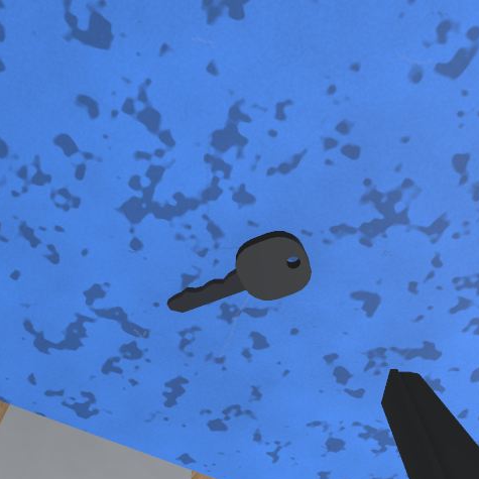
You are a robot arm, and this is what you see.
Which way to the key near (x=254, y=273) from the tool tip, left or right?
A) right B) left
A)
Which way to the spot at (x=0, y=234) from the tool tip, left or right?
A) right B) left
B)
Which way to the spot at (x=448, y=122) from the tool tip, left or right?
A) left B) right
B)
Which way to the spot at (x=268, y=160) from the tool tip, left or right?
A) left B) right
B)
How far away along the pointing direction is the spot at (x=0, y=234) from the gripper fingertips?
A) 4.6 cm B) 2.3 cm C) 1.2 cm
A)
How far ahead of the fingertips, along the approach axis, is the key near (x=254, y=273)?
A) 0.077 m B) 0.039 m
B)
